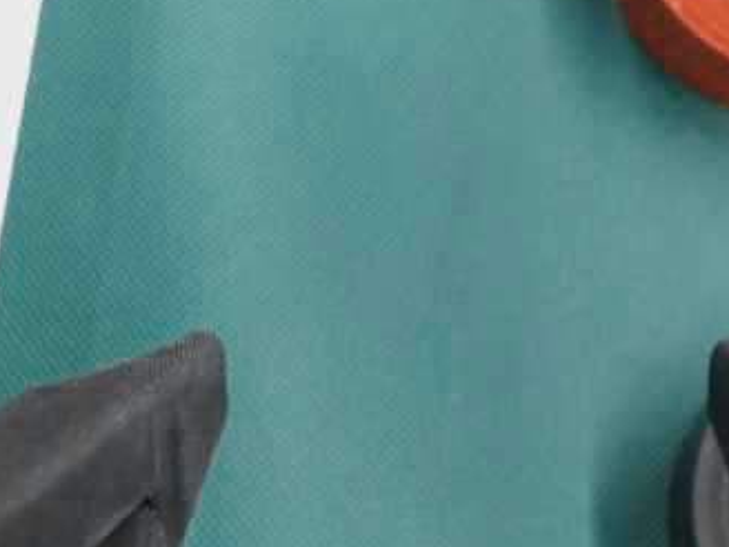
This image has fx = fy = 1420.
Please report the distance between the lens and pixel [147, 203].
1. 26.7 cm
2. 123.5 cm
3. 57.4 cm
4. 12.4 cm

1

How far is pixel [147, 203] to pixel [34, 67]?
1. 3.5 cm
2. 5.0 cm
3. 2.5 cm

1

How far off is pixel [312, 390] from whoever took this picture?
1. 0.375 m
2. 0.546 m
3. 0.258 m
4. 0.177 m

3

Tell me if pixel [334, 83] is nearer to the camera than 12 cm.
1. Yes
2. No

2

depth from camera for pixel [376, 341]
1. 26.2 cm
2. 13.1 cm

1

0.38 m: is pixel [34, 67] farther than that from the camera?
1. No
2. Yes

1

